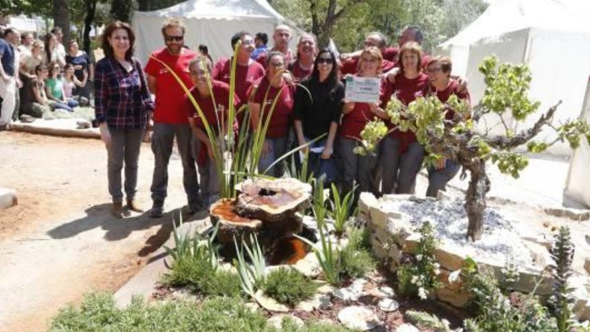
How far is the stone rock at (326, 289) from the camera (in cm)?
321.9
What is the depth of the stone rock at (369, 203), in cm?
393.8
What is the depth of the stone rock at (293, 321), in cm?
285.4
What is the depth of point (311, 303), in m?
3.055
